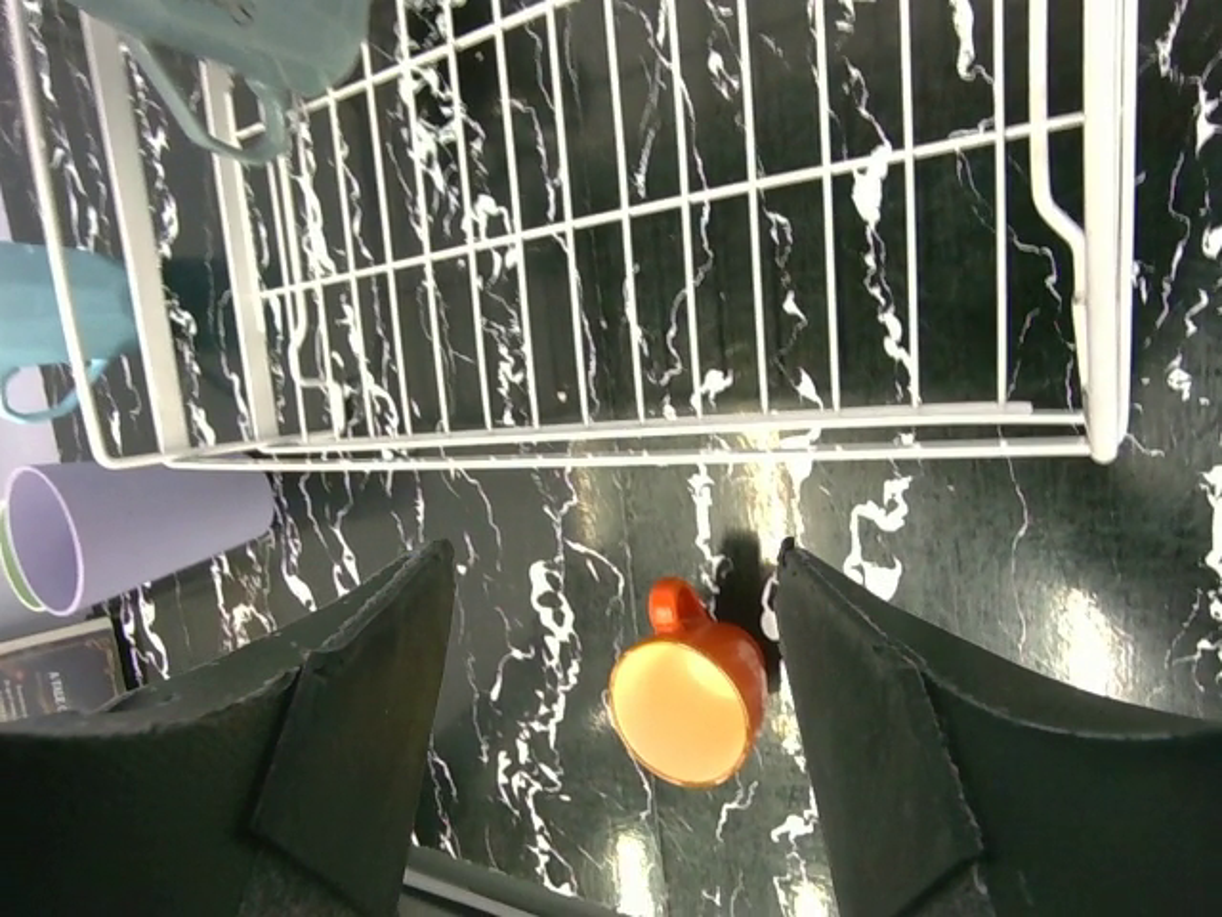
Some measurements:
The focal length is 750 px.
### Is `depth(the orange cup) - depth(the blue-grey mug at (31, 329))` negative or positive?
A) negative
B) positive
A)

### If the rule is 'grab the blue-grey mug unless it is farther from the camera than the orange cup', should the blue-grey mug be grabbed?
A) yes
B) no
B)

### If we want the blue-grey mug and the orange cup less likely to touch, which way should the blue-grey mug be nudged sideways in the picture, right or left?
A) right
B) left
B)

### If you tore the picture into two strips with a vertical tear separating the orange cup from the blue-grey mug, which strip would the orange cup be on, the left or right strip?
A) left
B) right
B)

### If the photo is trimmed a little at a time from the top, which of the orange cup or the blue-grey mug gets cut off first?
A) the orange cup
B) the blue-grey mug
B)

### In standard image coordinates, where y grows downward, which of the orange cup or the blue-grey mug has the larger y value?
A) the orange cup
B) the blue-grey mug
A)

